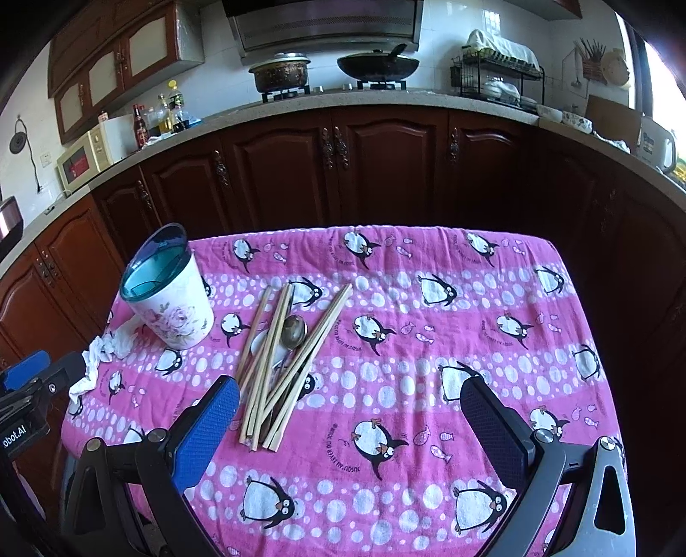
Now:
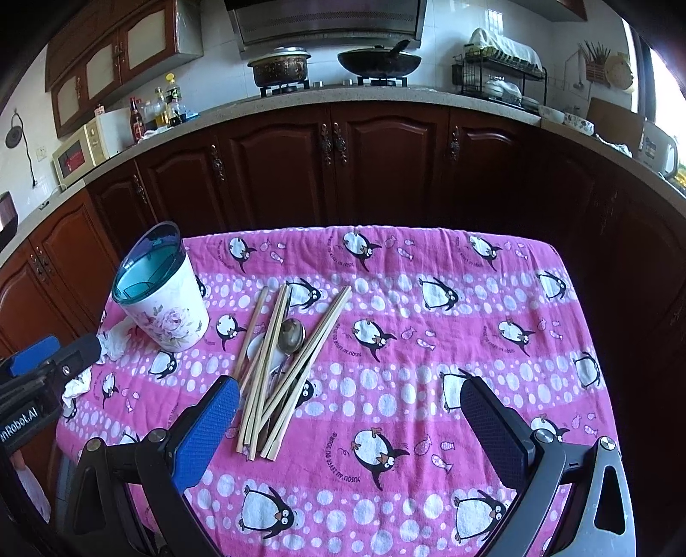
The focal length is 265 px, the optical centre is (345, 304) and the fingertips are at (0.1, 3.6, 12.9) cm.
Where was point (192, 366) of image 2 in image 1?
[197, 363]
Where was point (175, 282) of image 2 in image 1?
[181, 280]
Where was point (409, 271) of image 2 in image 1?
[408, 269]
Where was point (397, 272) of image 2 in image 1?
[397, 269]
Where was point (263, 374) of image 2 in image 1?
[266, 368]
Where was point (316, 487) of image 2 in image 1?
[317, 477]
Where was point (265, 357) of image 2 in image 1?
[268, 353]
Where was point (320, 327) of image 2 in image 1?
[321, 323]
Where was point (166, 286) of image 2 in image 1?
[173, 284]
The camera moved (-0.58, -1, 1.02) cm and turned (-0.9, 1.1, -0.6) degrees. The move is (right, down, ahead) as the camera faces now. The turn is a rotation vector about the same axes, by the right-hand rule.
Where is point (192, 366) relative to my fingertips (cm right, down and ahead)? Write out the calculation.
In image 1: (197, 363)
Lens distortion: too large to triangulate
Depth by eye ≈ 29.4 cm
Right of the camera ≈ -19.8 cm
Down from the camera ≈ 8.1 cm
From the fingertips = (right, down, depth) - fingertips = (-19.8, 8.1, 29.4) - (0.1, 3.6, 12.9) = (-19.9, 4.5, 16.5) cm
Would the fingertips close on that exact spot? no
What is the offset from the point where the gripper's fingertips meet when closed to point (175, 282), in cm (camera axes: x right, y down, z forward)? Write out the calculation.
In image 1: (181, 280)
Lens distortion: too large to triangulate
Depth by eye ≈ 25.9 cm
Right of the camera ≈ -19.7 cm
Down from the camera ≈ -2.6 cm
From the fingertips = (right, down, depth) - fingertips = (-19.7, -2.6, 25.9) - (0.1, 3.6, 12.9) = (-19.8, -6.2, 13.0) cm
Would the fingertips close on that exact spot? no
